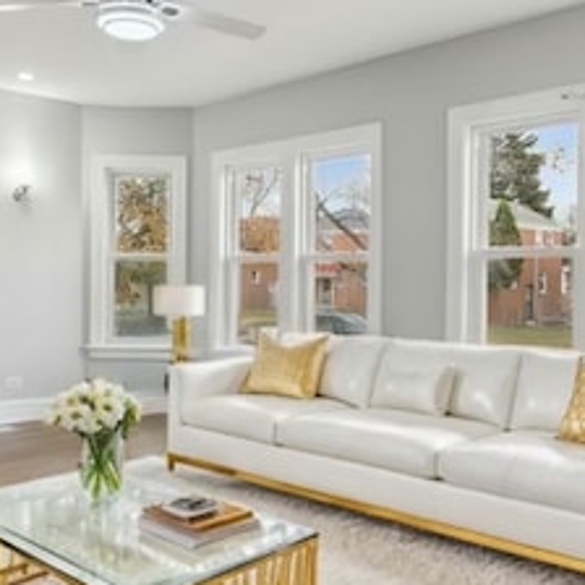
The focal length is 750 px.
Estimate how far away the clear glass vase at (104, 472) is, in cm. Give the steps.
Edge pixels: (103, 434), (100, 504)
Real size ≈ 26.3 cm
Size in the image = √((103 - 100)² + (504 - 434)²) = 70 px
Depth = focal length · real size / size in the image = 750 · 26.3 / 70 = 281.8 cm
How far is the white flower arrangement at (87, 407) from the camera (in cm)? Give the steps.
Edge pixels: (48, 410), (141, 410)
Real size ≈ 34.5 cm
Size in the image = 141 - 48 = 93 px
Depth = focal length · real size / size in the image = 750 · 34.5 / 93 = 278.2 cm
